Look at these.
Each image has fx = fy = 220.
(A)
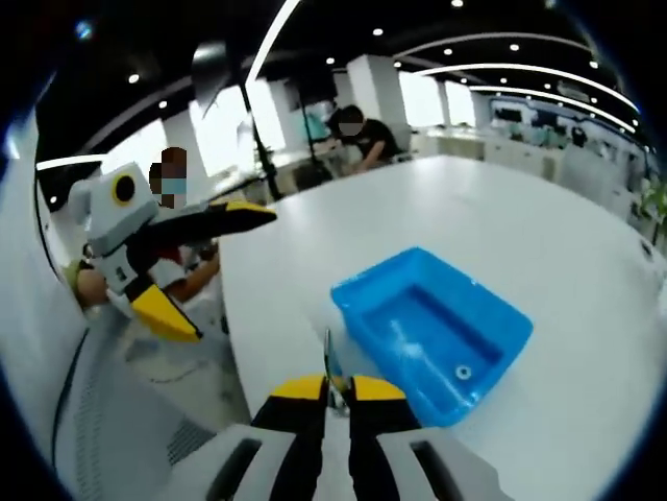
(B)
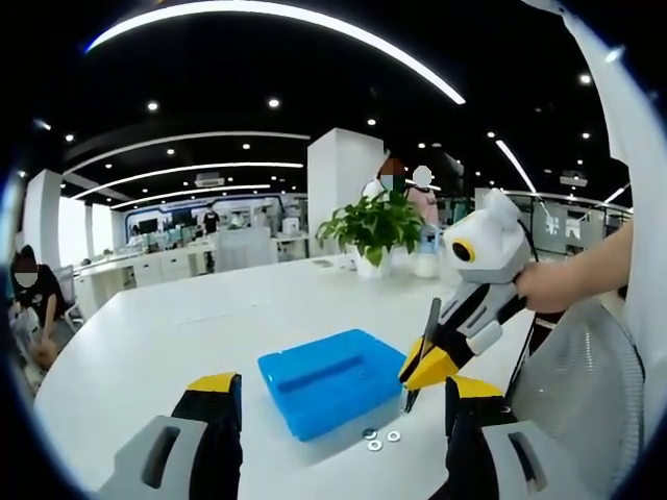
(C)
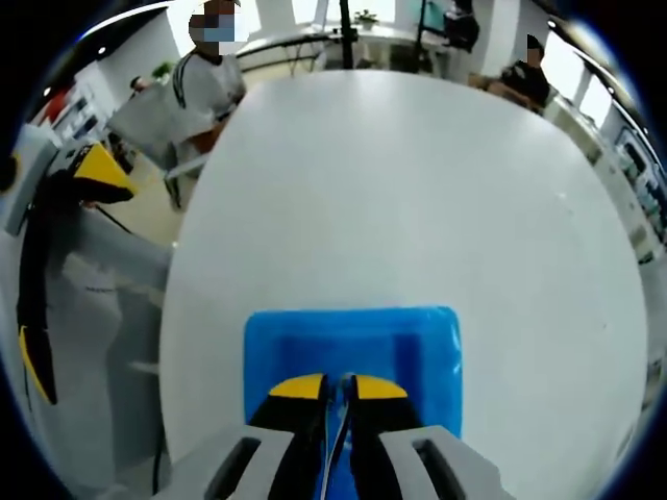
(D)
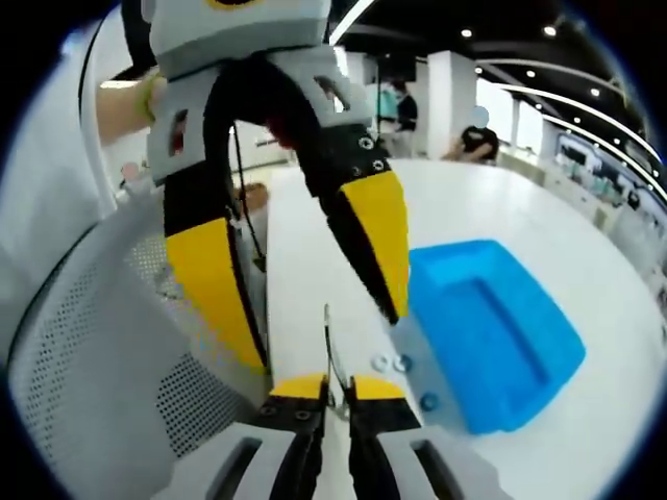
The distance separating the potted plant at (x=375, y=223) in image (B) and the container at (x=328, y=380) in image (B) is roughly 0.525 metres.
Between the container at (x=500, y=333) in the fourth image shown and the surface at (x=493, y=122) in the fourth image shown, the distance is 5.023 metres.
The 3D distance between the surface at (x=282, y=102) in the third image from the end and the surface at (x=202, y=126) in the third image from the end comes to 1.296 metres.
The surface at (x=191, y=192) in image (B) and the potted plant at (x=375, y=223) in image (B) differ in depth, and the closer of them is the potted plant at (x=375, y=223) in image (B).
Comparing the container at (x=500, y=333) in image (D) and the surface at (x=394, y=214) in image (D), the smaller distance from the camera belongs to the surface at (x=394, y=214) in image (D).
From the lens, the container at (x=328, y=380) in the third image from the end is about 0.292 metres away.
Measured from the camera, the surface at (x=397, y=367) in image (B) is 0.274 metres away.
